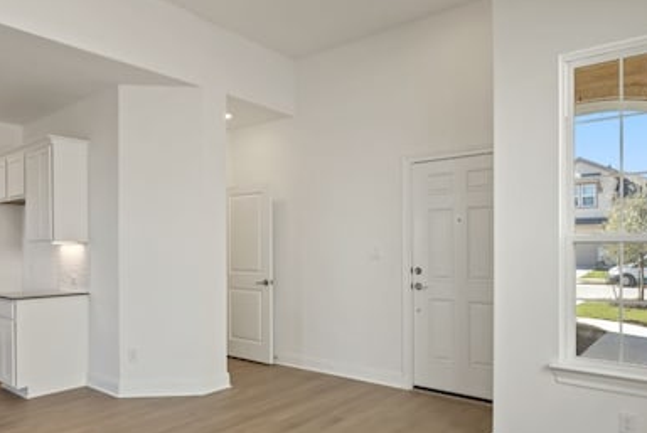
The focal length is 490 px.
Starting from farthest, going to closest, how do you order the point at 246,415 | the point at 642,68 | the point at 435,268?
the point at 435,268 > the point at 246,415 > the point at 642,68

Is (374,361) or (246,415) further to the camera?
(374,361)

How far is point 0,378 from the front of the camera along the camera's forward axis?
4.53 metres

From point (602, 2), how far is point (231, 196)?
4267 millimetres

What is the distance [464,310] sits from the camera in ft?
14.3

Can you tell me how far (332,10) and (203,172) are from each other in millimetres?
1884

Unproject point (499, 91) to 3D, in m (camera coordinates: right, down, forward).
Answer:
(1.14, -0.80, 3.25)

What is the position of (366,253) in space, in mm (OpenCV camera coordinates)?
(433, 384, 4961)

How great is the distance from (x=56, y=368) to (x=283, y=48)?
12.8 ft

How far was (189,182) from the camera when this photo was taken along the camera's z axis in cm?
461

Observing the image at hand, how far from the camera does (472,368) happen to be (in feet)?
14.0

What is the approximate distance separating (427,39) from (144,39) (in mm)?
2502

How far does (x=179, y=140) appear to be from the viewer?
15.1 ft

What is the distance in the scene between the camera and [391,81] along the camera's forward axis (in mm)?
4886

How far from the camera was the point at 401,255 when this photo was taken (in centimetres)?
470

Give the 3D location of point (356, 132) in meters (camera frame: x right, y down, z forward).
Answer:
(0.33, -0.85, 5.10)

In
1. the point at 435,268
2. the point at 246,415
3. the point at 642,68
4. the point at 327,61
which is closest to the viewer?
the point at 642,68

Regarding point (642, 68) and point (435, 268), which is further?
point (435, 268)

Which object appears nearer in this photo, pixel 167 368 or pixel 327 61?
pixel 167 368

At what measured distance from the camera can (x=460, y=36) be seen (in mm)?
4462

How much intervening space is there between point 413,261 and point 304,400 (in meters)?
1.62

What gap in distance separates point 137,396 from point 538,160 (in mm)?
3817

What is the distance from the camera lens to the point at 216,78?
480 centimetres
